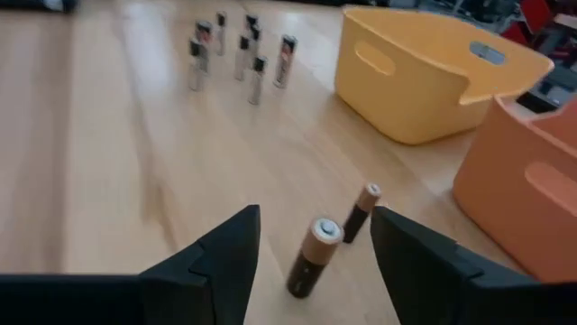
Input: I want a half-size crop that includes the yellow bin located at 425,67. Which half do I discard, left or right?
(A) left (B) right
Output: A
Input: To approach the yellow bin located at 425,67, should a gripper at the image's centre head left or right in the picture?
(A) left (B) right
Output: B
